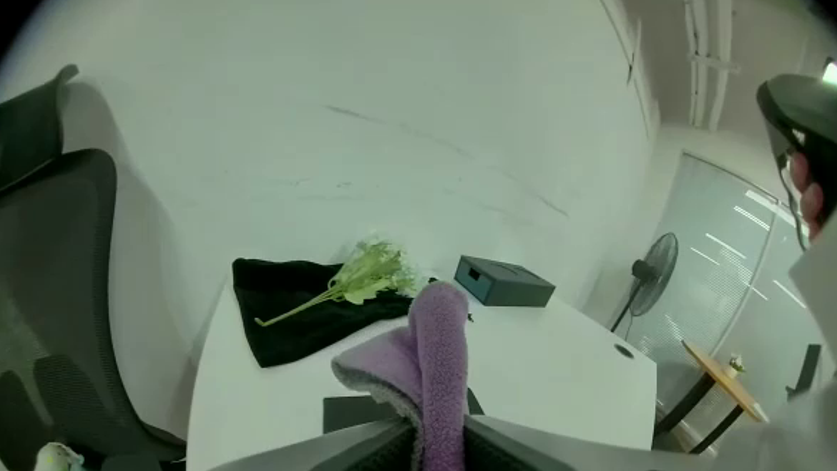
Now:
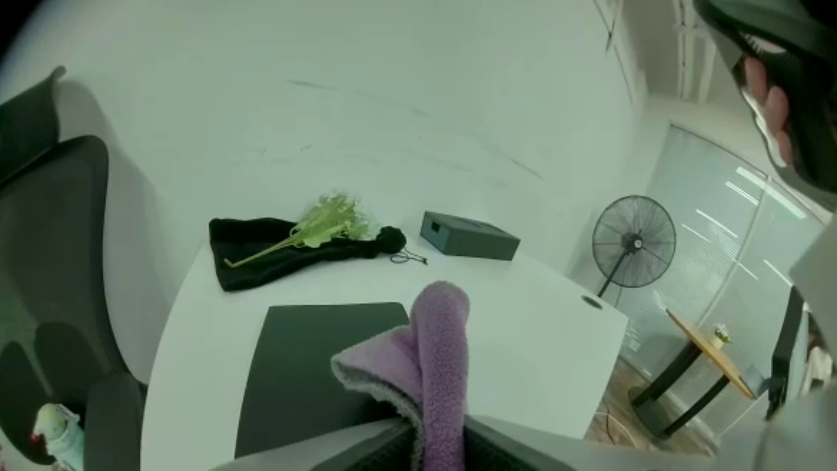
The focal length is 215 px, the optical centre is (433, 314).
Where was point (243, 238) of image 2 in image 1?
[273, 285]
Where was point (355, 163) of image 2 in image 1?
[394, 204]
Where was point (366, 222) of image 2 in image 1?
[412, 276]
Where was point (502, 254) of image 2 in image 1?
[538, 301]
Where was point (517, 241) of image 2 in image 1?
[552, 287]
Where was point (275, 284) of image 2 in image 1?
[318, 355]
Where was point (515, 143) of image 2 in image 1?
[546, 183]
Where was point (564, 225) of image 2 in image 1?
[583, 259]
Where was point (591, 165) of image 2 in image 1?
[610, 198]
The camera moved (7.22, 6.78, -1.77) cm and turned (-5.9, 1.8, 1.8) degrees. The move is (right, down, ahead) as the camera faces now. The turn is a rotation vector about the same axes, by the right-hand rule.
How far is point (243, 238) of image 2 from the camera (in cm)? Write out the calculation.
Match in image 1: (273, 285)
Lens distortion: too large to triangulate
Depth ≈ 30.2 cm
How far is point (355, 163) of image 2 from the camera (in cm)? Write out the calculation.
Match in image 1: (394, 204)
Lens distortion: too large to triangulate
Depth ≈ 41.5 cm
